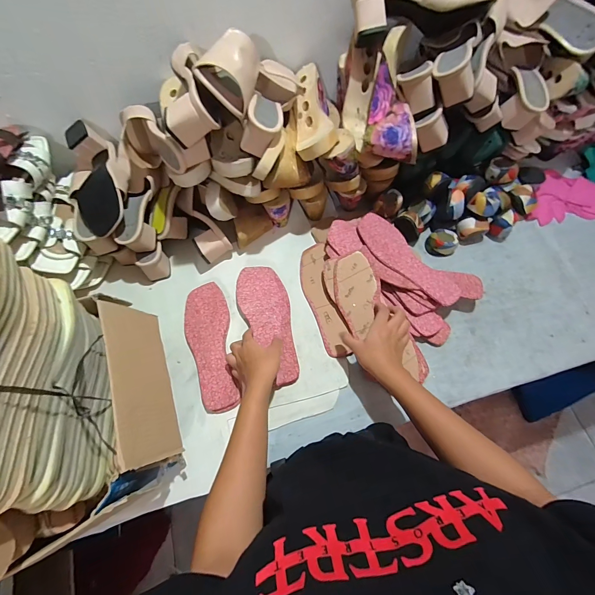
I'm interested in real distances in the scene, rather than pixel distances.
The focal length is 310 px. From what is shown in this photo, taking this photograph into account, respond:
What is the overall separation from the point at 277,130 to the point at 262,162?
0.176ft

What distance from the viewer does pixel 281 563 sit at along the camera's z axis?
0.601ft

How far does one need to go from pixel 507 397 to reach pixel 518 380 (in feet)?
2.733

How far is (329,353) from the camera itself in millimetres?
582

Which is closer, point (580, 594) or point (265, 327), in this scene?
point (580, 594)

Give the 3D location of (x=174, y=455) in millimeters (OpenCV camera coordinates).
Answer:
(-180, 231, 450)

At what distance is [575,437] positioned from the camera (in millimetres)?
1171

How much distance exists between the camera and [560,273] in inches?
25.50

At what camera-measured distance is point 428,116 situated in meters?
0.533

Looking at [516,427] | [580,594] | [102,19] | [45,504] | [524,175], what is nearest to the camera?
[580,594]

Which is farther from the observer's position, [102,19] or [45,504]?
[102,19]

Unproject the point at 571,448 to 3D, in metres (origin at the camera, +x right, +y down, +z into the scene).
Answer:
(1.027, 0.567, 1.152)

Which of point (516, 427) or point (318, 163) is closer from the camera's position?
point (318, 163)

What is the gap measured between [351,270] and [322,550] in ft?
1.515

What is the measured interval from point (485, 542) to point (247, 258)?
588mm

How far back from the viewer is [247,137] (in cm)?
49.4

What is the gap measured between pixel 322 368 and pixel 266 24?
2.130 ft

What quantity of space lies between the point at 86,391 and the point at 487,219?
0.792 metres

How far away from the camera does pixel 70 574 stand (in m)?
0.888

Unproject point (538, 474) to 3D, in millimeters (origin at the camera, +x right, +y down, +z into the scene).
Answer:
(879, 646, 1123)

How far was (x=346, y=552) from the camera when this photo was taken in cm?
18.5

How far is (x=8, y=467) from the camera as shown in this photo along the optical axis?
271mm

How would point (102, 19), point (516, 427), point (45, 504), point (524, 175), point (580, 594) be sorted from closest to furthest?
point (580, 594), point (45, 504), point (102, 19), point (524, 175), point (516, 427)
